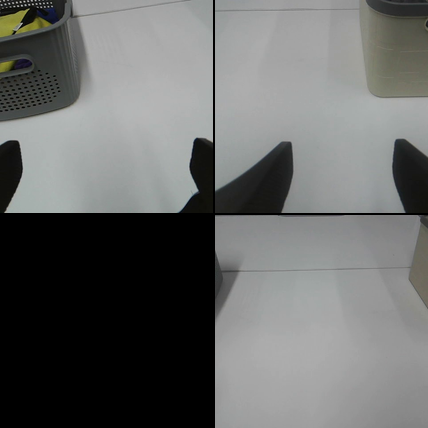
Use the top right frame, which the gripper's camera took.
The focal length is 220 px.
1. How far does the arm still need to advance before the fingertips are even with the beige basket at (411,57)? Tell me briefly.
0.274 m ahead.
2. What's the sideways correction so the jaws line up with the beige basket at (411,57)? Tell me briefly.
About 0.125 m right.
3. To aim straight at the beige basket at (411,57), how far up or down in the tool frame should the gripper travel? Tell me briefly.
Should be 0.003 m up.
